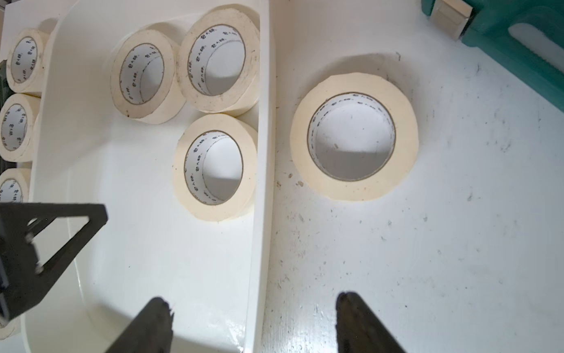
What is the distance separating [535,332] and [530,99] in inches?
7.15

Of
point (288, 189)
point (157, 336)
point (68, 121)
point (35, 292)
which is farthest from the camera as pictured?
point (68, 121)

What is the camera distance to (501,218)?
0.27 meters

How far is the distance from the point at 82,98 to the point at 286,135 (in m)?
0.33

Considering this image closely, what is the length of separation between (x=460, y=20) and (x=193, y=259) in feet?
1.18

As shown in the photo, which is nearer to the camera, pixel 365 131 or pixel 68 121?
pixel 365 131

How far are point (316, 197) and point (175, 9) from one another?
286 mm

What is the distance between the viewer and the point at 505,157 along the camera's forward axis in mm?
269

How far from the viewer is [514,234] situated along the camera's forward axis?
0.876ft

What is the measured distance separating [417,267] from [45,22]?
28.07 inches

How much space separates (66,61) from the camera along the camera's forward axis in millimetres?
345

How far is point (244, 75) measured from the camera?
296 millimetres

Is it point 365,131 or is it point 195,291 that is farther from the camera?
point 195,291

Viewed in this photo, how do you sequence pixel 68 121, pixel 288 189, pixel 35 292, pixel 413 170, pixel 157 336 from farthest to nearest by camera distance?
pixel 68 121
pixel 288 189
pixel 413 170
pixel 35 292
pixel 157 336

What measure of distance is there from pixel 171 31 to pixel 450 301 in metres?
0.42

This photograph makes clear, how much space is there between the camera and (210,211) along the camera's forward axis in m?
0.31

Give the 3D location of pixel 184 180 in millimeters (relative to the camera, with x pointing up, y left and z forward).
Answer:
(-4, 119, 321)

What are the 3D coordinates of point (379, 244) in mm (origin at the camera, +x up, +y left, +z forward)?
(-62, -95, 295)

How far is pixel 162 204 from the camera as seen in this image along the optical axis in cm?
36.4

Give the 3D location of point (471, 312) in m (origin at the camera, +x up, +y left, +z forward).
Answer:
(-0.111, -0.164, 0.274)

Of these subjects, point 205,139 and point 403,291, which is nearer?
point 403,291

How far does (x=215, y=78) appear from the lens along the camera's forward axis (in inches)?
13.64

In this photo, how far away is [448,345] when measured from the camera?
27.8 cm
